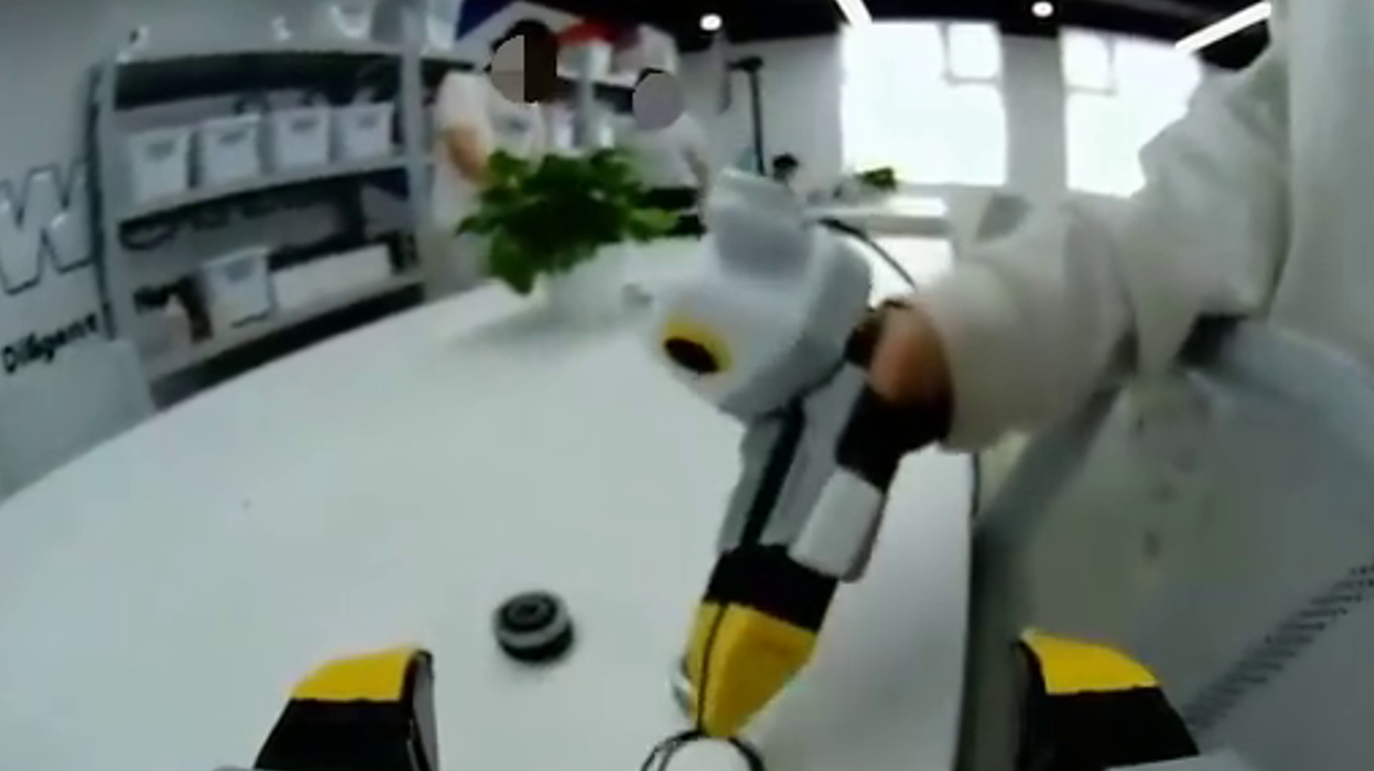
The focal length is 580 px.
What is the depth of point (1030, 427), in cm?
23.2
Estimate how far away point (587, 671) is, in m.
0.260
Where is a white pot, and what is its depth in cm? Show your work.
Location: (585, 291)
Opposite edges: (553, 309), (626, 274)
Span in pixels = sqrt((626 - 553)^2 + (309 - 274)^2) = 81 px
Physical span: about 13.8 cm
Depth = focal length * physical span / span in pixels = 580 * 13.8 / 81 = 98.8 cm
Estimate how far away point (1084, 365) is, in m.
0.218
